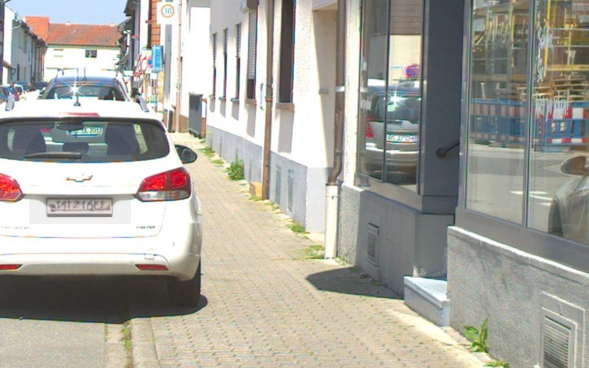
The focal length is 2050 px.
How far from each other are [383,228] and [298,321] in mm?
3247

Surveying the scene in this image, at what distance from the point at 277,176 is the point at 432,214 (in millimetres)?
14832

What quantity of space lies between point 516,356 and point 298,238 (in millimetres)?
10238

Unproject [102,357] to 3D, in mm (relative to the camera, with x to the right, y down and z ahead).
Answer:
(-1168, 1051, 12459)

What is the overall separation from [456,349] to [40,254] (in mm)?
3124

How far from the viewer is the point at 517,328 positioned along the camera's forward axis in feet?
37.3

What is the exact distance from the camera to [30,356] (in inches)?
473

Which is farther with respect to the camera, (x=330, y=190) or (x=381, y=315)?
(x=330, y=190)

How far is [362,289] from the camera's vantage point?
52.0ft

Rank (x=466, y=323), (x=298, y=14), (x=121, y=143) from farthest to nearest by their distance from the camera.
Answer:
1. (x=298, y=14)
2. (x=121, y=143)
3. (x=466, y=323)

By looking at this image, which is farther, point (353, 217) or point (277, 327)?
point (353, 217)

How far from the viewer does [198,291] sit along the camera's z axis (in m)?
14.5

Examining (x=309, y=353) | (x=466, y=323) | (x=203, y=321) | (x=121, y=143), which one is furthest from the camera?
(x=121, y=143)

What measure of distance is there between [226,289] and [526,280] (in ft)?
17.9

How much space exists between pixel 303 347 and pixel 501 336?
1269mm

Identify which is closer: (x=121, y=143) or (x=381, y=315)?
(x=381, y=315)

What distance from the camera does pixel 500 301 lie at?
1193 cm

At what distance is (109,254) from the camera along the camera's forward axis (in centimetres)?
1371

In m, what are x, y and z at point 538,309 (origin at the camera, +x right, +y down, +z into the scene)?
(1.27, 0.65, 10.80)

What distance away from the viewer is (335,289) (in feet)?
51.9

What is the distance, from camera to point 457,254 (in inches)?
571

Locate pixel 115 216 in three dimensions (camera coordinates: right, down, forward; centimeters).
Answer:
(-122, 22, 1392)

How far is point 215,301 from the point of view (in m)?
14.9
